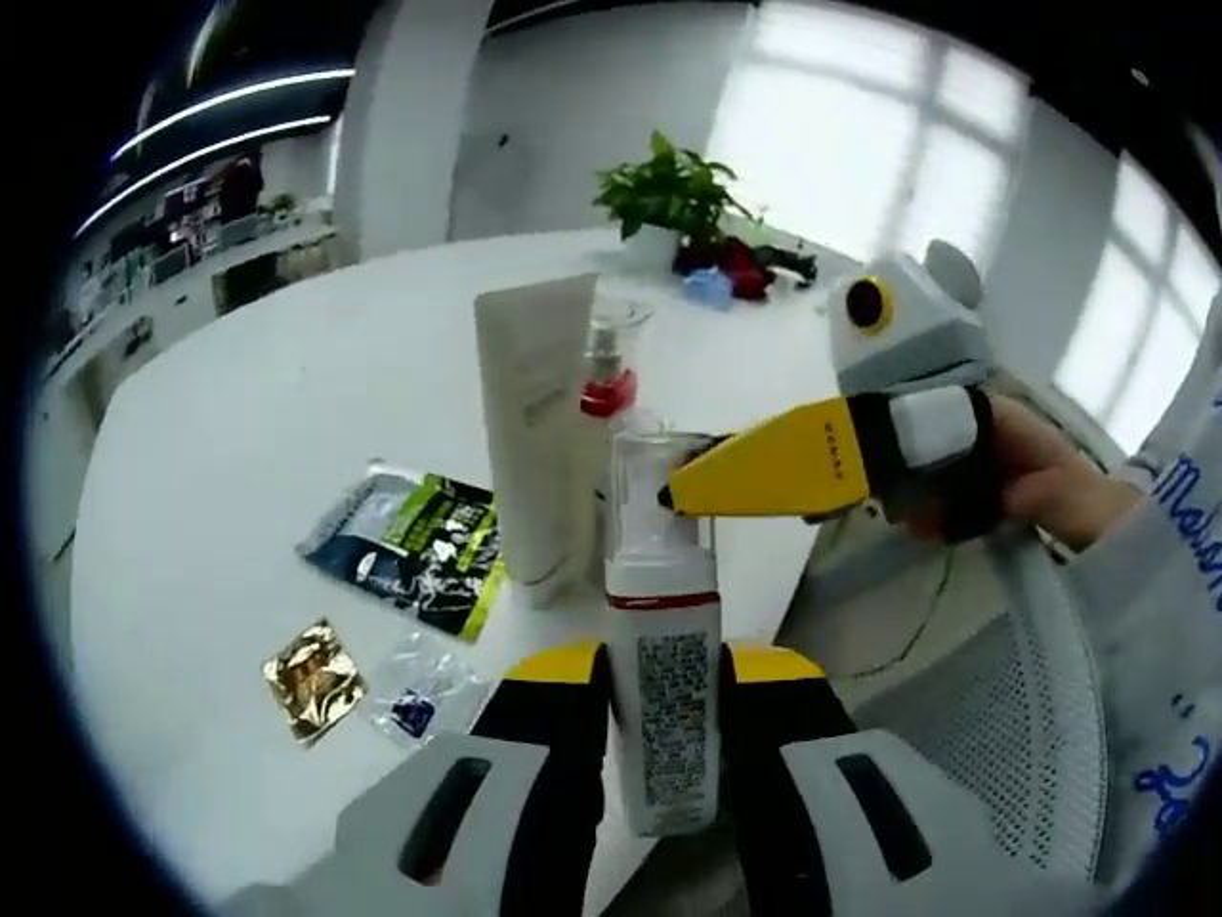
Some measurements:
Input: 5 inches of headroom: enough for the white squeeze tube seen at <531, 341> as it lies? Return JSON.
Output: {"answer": false}
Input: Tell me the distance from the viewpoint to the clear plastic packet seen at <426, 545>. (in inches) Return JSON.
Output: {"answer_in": 9.6}
